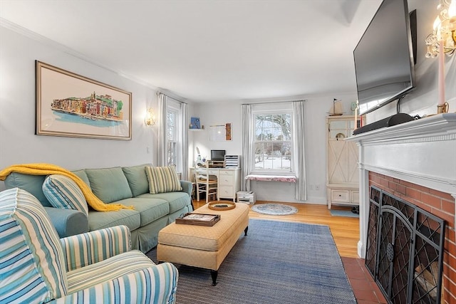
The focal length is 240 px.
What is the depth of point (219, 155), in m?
5.566
